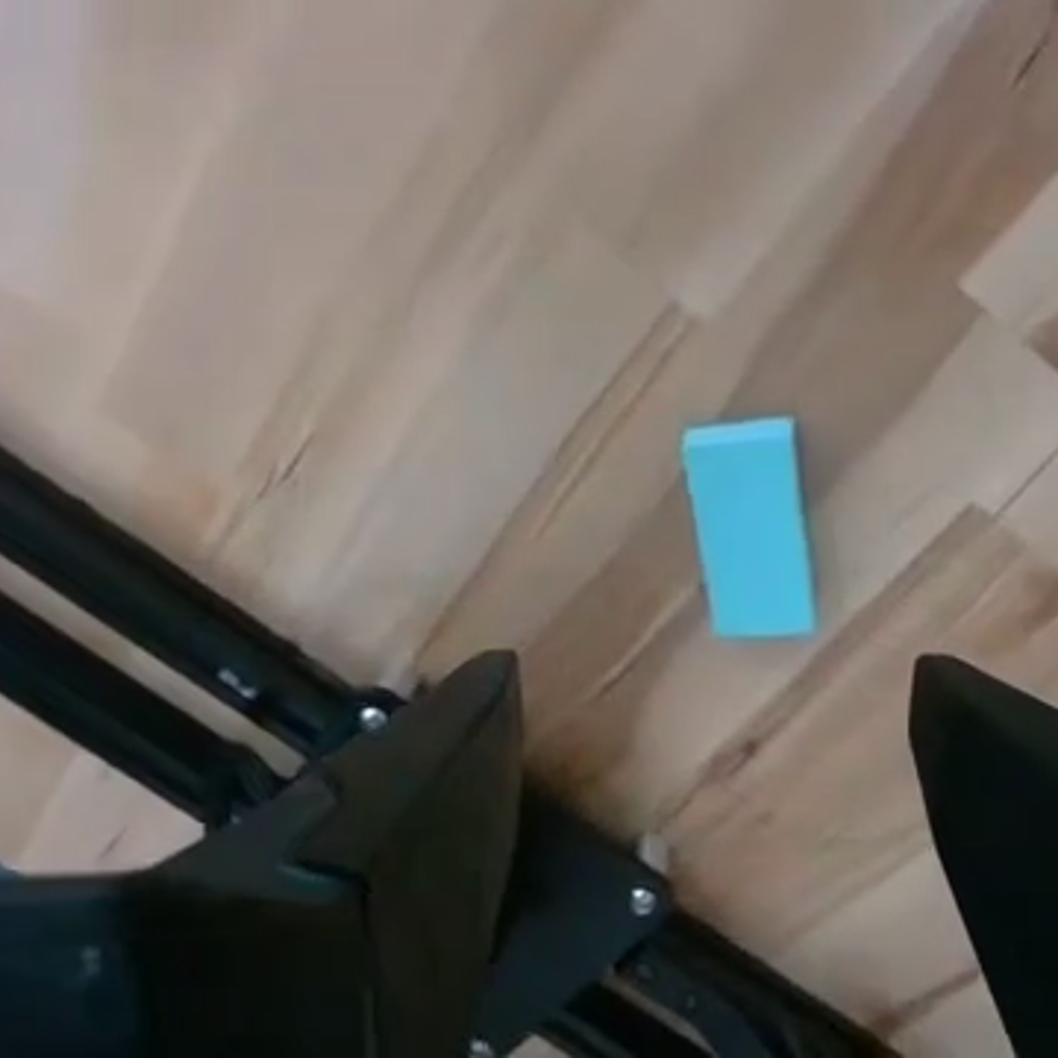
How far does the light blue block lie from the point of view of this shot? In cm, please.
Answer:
Estimated at 25.6 cm.
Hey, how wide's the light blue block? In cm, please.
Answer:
I'd put it at 2.9 cm.
